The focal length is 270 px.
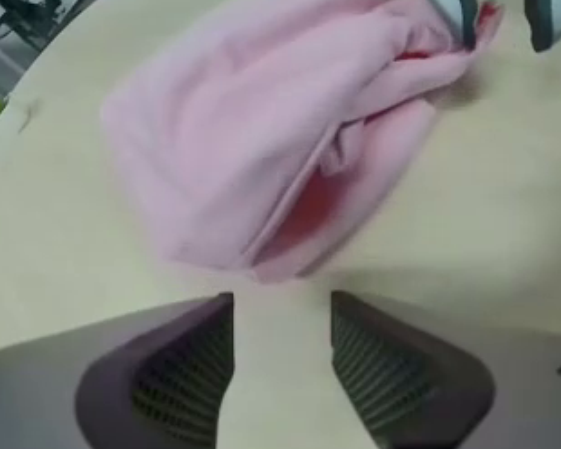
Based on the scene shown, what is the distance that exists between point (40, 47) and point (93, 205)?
3656 mm

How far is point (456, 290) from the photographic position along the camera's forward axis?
147mm

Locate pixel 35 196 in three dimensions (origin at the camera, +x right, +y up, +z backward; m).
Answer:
(-0.316, 0.019, -0.283)

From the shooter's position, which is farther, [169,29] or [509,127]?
[169,29]

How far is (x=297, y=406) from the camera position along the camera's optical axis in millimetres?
158

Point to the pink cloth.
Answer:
(270, 145)

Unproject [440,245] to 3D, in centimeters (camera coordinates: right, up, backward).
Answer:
(9.5, -1.6, -15.4)

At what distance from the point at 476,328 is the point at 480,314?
1.4cm

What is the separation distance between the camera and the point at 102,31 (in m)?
0.35

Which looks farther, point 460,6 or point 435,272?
point 435,272

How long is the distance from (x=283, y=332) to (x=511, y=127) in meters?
0.21

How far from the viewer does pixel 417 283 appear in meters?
0.15

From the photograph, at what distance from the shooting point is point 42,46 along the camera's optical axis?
2.05 metres

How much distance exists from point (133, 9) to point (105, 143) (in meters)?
0.30

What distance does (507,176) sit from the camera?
147 mm

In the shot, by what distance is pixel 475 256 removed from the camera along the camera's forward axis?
14.7 cm

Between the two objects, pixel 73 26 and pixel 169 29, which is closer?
pixel 169 29

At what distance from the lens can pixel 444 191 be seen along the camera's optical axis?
15.8cm
